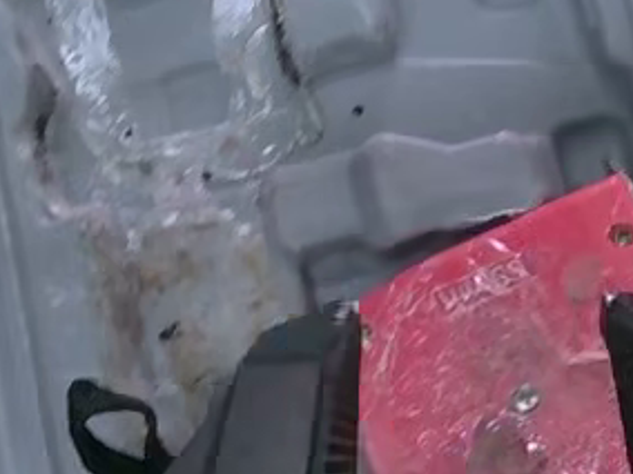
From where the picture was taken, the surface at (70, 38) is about 7.1 inches away.
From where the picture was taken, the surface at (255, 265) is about 6.6 inches away.
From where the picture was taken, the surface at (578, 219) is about 5.8 inches away.
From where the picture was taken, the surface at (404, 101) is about 6.5 inches away.
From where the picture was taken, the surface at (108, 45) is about 7.1 inches away.
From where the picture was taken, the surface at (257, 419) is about 2.9 inches away.
